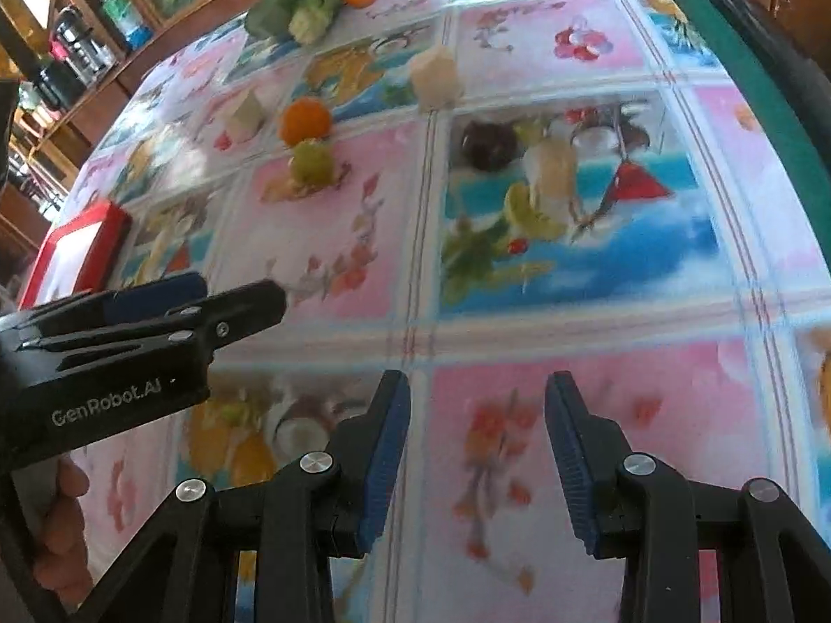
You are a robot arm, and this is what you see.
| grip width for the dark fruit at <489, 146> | 3 centimeters |
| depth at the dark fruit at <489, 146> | 20 centimeters |
